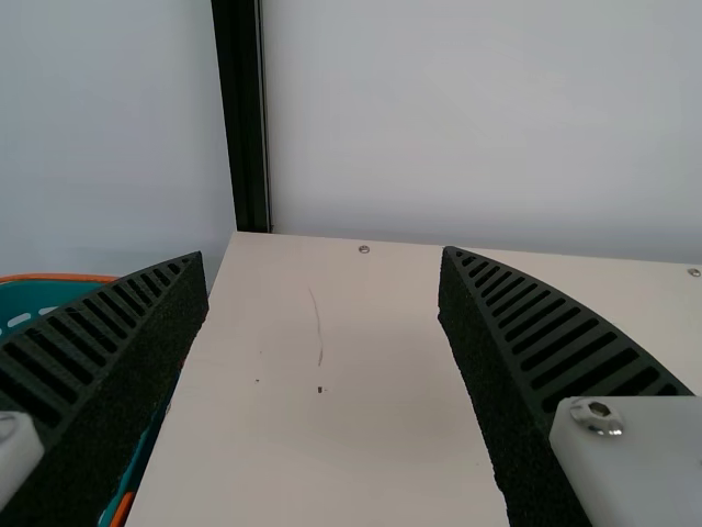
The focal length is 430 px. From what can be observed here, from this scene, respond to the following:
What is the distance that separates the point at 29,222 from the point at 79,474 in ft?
2.22

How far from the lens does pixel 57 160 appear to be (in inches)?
21.25

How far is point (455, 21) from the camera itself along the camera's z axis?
42.8 centimetres

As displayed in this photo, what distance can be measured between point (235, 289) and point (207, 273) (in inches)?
8.49

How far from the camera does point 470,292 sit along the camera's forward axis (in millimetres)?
108

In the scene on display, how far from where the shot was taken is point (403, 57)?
0.45 m

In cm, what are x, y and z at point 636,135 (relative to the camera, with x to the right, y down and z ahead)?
(34.1, -14.5, 50.6)

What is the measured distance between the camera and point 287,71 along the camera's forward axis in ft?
1.52

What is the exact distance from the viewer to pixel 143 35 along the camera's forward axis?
0.44 meters

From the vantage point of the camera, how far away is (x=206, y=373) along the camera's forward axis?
0.39 metres

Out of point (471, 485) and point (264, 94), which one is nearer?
point (471, 485)

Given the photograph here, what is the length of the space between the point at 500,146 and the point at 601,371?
0.48 meters

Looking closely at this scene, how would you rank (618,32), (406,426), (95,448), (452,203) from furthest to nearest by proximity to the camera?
(452,203) → (618,32) → (406,426) → (95,448)

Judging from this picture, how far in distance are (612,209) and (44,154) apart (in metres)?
0.74

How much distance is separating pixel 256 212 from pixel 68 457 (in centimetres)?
47.7

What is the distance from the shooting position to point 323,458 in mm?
345

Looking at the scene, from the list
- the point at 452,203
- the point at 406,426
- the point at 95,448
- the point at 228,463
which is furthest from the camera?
the point at 452,203

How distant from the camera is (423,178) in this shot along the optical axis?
21.58 inches

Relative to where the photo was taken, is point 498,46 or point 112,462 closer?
point 112,462

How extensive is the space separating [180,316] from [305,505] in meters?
0.26

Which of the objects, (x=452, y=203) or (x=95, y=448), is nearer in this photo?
(x=95, y=448)

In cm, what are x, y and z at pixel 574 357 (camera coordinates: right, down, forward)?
(4.5, 2.0, 8.5)

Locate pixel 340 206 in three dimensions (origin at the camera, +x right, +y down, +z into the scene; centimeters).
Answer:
(-1.4, -6.7, 57.8)
